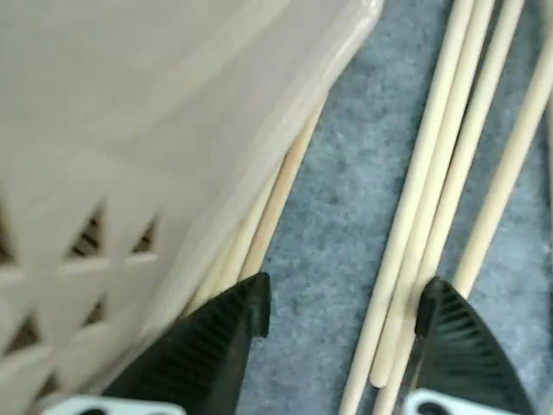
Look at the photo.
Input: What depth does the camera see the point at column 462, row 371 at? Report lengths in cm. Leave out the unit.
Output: 8.3
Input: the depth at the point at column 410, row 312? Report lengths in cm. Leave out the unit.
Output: 13.2
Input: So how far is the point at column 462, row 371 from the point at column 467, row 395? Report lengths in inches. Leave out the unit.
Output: 0.3
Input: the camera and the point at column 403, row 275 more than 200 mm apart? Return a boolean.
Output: false
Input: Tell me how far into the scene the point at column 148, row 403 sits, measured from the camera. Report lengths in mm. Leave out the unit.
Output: 78
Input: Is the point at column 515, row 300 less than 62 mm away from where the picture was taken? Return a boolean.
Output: false
